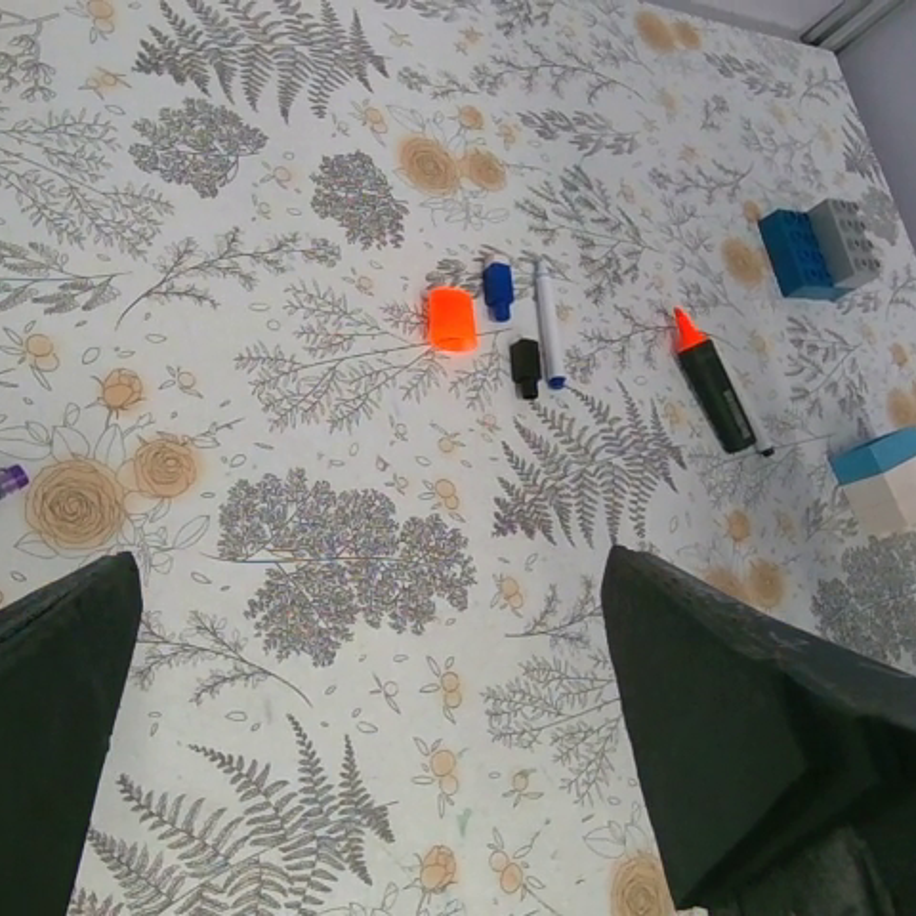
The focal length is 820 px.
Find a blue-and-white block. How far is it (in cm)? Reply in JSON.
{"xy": [886, 472], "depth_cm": 54.7}
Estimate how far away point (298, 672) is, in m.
0.358
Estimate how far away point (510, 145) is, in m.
0.524
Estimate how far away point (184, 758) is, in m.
0.327
